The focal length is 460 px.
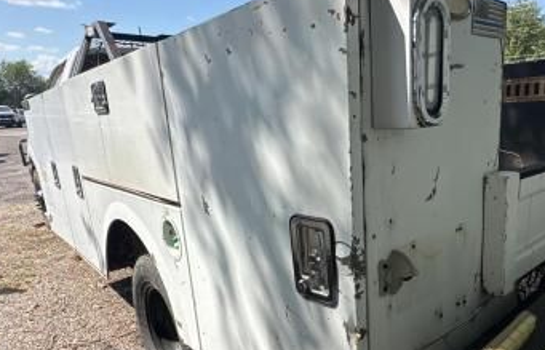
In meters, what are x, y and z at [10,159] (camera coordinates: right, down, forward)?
(-8.81, -0.42, 17.45)

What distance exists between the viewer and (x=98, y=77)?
8.84ft

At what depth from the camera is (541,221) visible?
174 centimetres

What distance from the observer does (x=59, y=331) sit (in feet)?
13.0

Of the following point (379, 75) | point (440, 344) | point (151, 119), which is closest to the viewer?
point (379, 75)

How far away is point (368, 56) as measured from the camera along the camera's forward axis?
44.8 inches

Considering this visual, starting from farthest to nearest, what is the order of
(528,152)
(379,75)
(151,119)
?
(528,152) > (151,119) > (379,75)

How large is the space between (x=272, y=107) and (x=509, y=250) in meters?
0.97

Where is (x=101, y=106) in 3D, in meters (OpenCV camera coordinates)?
(-0.90, -0.36, 2.72)

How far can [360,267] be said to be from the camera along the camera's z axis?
1.17 metres

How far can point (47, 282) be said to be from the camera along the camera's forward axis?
5.19m

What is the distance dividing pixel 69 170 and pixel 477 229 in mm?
3339

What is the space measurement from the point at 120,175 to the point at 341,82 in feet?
6.09

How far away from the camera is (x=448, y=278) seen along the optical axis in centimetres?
141

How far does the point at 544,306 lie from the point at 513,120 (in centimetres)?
198

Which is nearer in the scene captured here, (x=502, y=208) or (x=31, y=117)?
(x=502, y=208)

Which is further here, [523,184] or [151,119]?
[151,119]

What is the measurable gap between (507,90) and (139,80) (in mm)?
2400

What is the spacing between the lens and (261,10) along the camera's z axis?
4.50ft

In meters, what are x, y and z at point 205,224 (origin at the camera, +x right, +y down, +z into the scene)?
(-0.25, 0.20, 1.85)

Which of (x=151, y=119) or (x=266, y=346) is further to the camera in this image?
(x=151, y=119)

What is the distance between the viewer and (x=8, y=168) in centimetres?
1494

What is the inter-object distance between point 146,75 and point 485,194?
58.2 inches
